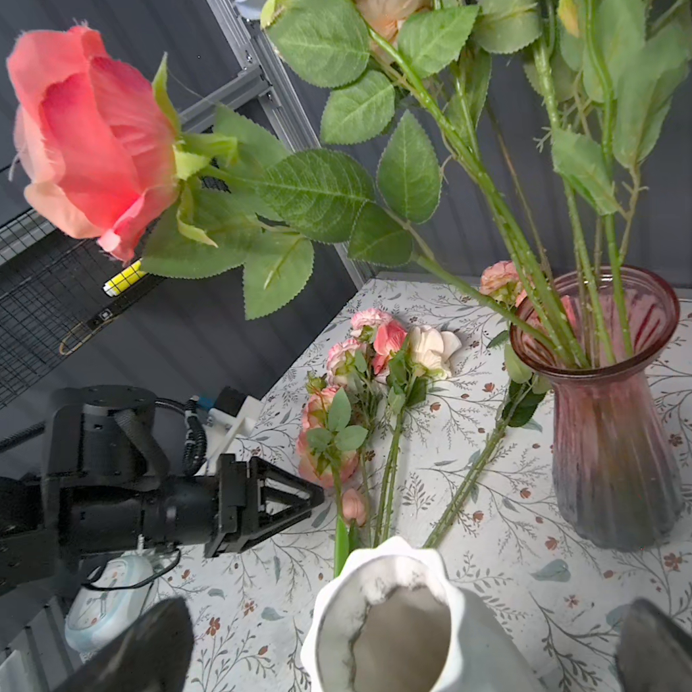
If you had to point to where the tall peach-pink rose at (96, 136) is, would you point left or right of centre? left
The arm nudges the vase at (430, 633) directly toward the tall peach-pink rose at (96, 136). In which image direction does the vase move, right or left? left
